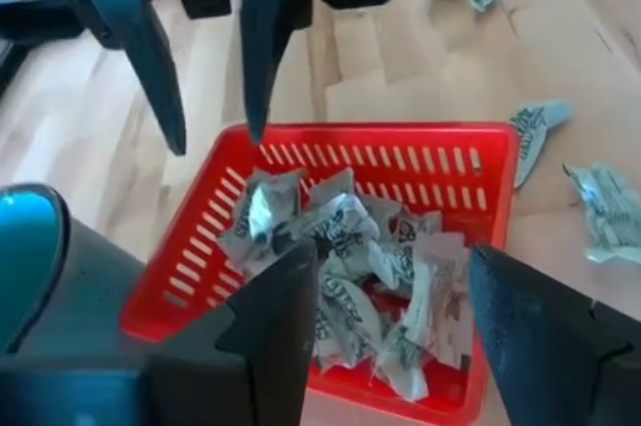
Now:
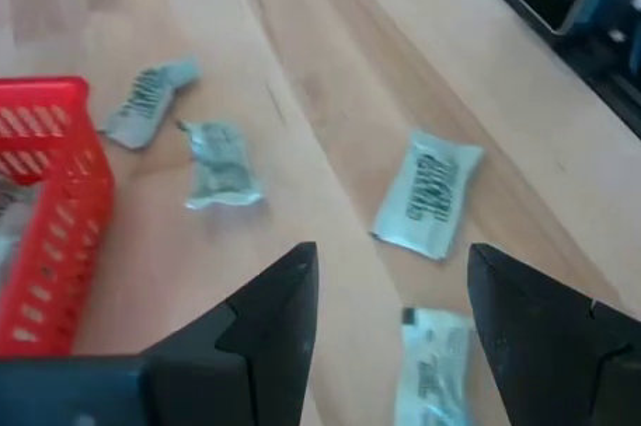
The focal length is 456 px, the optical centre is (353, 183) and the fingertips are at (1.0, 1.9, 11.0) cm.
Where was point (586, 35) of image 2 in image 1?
out of view
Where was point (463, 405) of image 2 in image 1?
out of view
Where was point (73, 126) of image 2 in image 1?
[487, 168]
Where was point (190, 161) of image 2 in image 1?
[572, 207]
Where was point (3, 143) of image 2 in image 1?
[412, 177]
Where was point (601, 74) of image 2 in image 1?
out of view
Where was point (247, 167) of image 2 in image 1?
out of view
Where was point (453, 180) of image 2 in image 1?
out of view
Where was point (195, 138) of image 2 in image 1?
[584, 184]
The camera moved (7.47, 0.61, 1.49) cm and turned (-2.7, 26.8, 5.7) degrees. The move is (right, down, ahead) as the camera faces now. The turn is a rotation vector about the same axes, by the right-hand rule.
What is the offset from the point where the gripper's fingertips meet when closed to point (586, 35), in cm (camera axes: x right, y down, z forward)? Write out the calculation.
Match in image 1: out of view, so can't triangulate
Estimated depth: about 23.6 cm
Right of the camera = (x - centre x) * depth / focal length = (586 - 353) * 23.6 / 456 = 12.1 cm
Down from the camera = (y - centre y) * depth / focal length = (35 - 183) * 23.6 / 456 = -7.7 cm
From the fingertips = (right, down, depth) - fingertips = (12.1, -7.7, 23.6) - (1.0, 1.9, 11.0) = (11.1, -9.6, 12.6) cm
Would closing now pinch that exact spot? no
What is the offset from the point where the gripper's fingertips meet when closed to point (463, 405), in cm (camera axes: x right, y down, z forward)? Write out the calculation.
Match in image 1: out of view, so can't triangulate
Estimated depth: about 15.9 cm
Right of the camera = (x - centre x) * depth / focal length = (463 - 353) * 15.9 / 456 = 3.8 cm
Down from the camera = (y - centre y) * depth / focal length = (405 - 183) * 15.9 / 456 = 7.7 cm
From the fingertips = (right, down, depth) - fingertips = (3.8, 7.7, 15.9) - (1.0, 1.9, 11.0) = (2.8, 5.8, 4.9) cm
Would closing now pinch that exact spot? no
